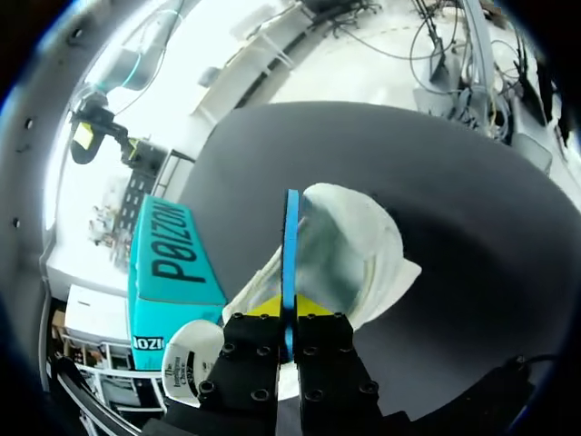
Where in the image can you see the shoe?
(363, 245)

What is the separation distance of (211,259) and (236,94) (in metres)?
3.04

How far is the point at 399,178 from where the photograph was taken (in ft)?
0.59

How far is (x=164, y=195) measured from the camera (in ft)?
8.24

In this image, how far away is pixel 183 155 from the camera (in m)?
2.34

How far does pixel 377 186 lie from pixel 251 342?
19.1 centimetres

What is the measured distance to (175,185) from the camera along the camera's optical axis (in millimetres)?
2567

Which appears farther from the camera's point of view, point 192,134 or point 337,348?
point 192,134

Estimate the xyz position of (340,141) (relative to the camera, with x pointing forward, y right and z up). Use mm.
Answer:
(245, 71, 114)

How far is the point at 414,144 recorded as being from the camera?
174 millimetres

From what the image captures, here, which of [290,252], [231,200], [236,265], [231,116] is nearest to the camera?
[290,252]

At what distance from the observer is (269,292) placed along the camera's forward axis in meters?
0.14

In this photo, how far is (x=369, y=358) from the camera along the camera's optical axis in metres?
0.14

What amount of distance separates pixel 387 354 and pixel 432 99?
3.145 ft

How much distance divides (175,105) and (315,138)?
2.79m

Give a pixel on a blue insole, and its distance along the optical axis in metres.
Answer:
[290, 236], 0.101 metres

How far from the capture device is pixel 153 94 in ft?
5.48

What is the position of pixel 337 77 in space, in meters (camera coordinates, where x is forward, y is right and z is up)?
(1.464, 0.470, 1.438)

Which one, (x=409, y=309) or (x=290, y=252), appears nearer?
(x=290, y=252)
